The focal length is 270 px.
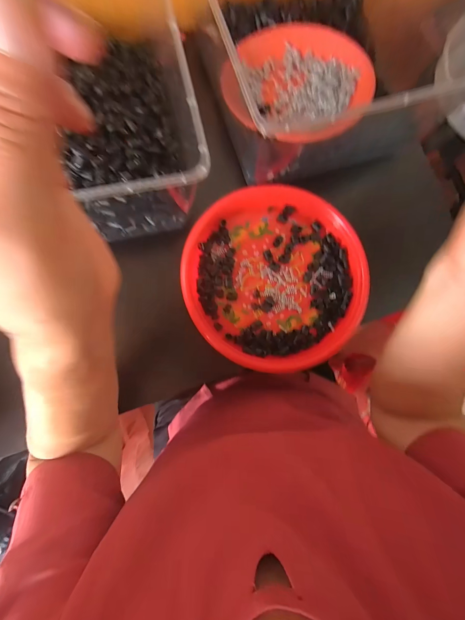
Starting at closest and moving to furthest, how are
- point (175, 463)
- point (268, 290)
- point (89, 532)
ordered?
1. point (89, 532)
2. point (175, 463)
3. point (268, 290)

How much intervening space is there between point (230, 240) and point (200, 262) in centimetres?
5.1

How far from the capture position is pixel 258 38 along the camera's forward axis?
0.385m

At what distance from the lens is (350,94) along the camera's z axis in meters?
0.358

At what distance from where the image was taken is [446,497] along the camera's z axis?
192 mm

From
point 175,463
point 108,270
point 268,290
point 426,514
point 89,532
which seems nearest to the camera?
point 108,270

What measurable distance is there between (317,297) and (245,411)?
0.594 feet

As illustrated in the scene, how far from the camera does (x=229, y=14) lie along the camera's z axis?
37.2 centimetres

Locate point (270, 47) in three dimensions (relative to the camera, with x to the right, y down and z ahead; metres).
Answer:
(0.055, -0.381, 0.388)

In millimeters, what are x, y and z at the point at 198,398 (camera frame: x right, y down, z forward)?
(-60, 158, 473)

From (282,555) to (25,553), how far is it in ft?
0.574

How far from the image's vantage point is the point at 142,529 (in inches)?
8.13

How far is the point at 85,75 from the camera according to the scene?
0.318 meters

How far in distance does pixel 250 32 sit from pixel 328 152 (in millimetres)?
226

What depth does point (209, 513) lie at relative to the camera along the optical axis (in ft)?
0.687

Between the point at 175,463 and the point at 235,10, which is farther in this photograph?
the point at 235,10

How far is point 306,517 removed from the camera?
183mm

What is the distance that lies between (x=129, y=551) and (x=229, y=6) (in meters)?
0.627

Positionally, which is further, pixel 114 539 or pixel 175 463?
pixel 175 463

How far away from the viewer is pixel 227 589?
16.2 centimetres

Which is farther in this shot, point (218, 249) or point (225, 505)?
point (218, 249)

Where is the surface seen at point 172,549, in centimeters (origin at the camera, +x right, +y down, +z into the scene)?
(-4.3, 17.3, 19.2)

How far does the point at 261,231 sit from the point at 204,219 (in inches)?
3.28
